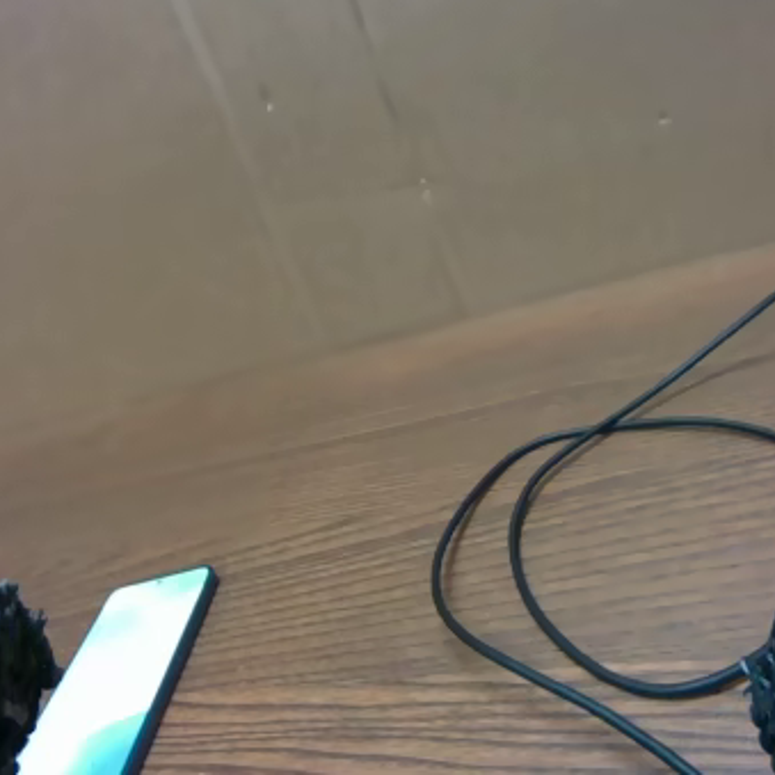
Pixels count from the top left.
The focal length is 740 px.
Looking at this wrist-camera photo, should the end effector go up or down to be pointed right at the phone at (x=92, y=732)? Down.
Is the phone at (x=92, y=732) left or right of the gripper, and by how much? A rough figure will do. Left: 15 centimeters.
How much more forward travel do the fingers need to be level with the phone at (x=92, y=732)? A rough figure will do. 18 centimeters.
